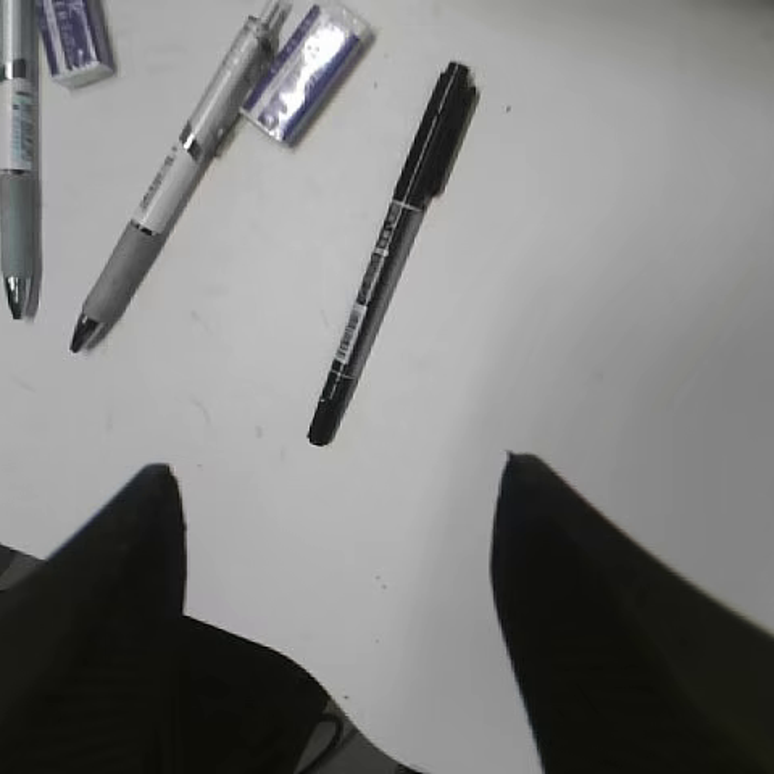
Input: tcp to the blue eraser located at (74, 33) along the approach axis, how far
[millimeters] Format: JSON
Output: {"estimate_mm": 199}
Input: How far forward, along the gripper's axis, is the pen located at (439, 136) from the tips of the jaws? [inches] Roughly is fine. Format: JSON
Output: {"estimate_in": 6}
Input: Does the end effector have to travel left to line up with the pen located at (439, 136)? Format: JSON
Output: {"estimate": false}
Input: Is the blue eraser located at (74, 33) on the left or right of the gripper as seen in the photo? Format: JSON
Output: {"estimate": "left"}
